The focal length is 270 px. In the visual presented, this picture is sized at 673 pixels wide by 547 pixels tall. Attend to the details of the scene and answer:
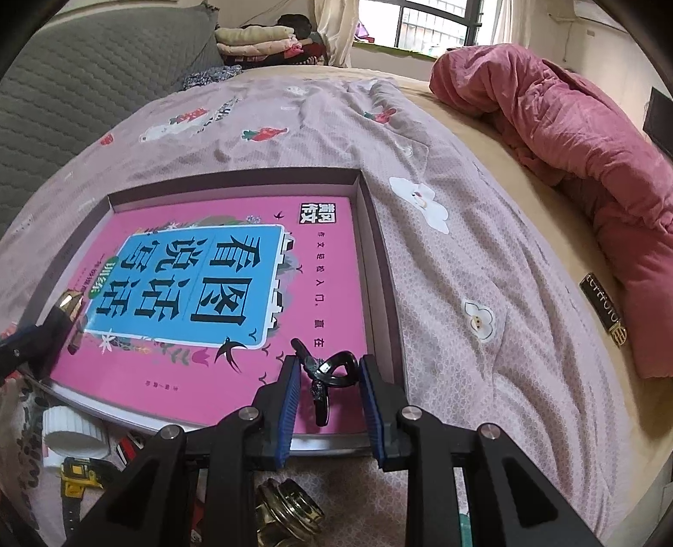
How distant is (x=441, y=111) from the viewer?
25.33 inches

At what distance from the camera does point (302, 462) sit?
0.105 metres

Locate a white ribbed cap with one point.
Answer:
(72, 428)

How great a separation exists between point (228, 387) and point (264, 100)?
0.609 metres

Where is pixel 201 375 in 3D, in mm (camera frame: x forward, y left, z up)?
(126, 76, -56)

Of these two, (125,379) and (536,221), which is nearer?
(125,379)

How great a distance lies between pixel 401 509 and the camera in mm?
87

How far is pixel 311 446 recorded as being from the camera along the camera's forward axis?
0.091 meters

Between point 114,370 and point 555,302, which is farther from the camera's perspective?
point 555,302

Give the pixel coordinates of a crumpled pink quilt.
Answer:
[569, 136]

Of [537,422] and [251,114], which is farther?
[251,114]

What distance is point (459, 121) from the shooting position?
0.598 metres

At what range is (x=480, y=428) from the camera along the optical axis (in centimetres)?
6.3

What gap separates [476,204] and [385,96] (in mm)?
409

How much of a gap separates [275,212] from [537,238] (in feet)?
1.026

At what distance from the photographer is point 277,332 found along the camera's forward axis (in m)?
0.149

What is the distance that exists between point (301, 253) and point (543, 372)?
20.8 cm

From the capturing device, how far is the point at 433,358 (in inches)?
5.64

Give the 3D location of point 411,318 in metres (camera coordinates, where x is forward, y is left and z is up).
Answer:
(0.162, -0.048, -0.028)
